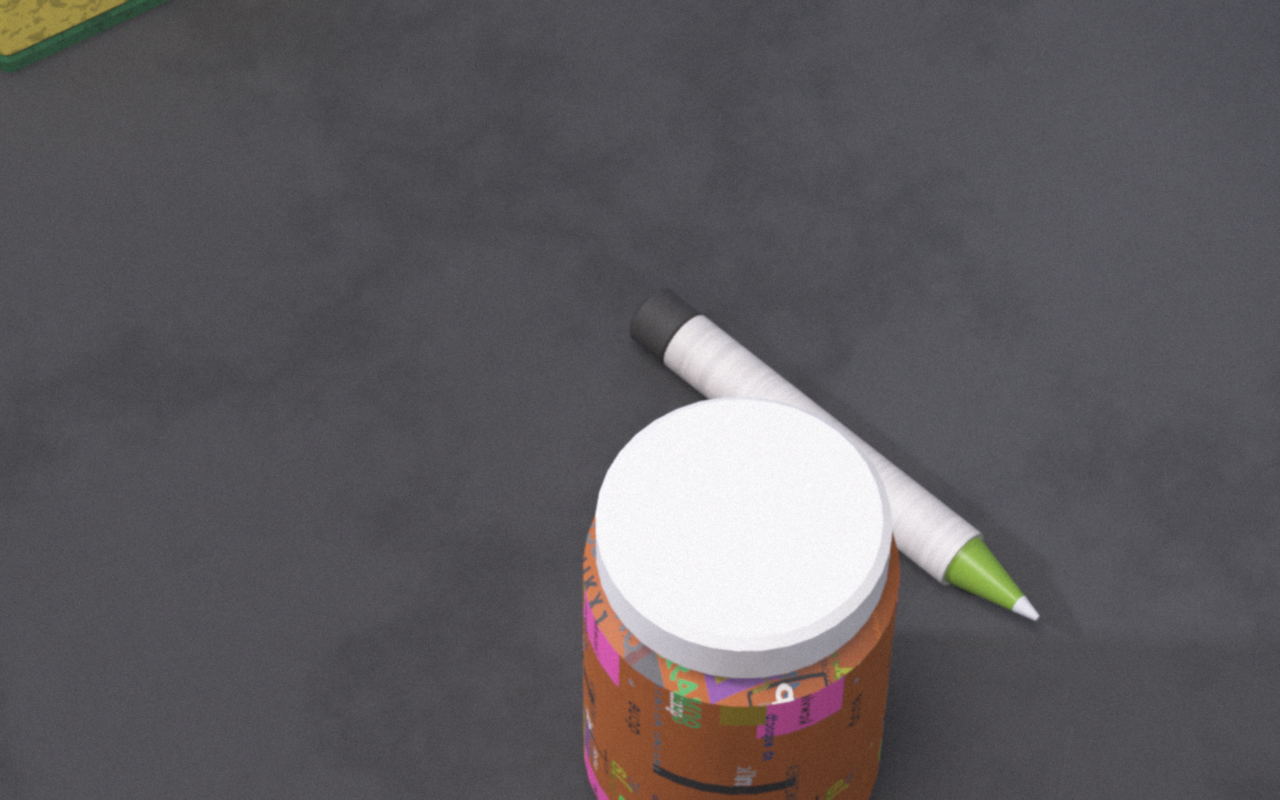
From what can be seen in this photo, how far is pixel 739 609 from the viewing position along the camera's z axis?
91.5cm

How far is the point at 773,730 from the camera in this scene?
0.936m

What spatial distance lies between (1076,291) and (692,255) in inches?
3.51

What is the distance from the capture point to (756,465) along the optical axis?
0.933 m

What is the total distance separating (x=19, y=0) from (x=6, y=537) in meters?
0.133

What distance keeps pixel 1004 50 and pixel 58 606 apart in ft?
0.870

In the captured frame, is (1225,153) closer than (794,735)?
No

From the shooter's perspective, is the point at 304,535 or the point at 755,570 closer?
the point at 755,570

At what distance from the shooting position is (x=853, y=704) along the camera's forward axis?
0.945 metres

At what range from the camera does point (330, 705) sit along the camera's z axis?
40.05 inches

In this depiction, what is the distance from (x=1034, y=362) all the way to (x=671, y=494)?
16.4 centimetres

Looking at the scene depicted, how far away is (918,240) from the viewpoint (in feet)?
3.559

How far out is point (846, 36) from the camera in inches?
43.95

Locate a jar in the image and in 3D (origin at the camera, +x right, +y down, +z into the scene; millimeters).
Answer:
(738, 610), at (19, 41, 915)

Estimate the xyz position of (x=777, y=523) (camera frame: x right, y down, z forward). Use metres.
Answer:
(0.027, 0.025, 0.926)

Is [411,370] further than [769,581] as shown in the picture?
Yes

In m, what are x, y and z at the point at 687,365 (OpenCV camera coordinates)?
(0.011, -0.008, 1.053)

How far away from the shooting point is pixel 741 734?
93.6cm
